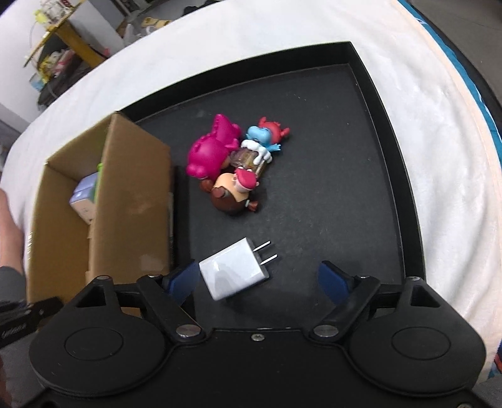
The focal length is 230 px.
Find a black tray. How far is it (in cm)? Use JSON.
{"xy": [335, 196], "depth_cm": 19.6}
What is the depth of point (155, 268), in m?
0.185
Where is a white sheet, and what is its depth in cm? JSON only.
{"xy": [440, 126], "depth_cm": 18.0}
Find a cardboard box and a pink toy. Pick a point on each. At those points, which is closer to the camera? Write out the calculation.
Cardboard box: at (126, 247), depth ~ 15.9 cm
Pink toy: at (208, 155), depth ~ 20.2 cm
Comparison: 15.9 < 20.2
Closer: cardboard box
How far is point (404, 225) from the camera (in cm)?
16.4
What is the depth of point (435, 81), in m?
0.193
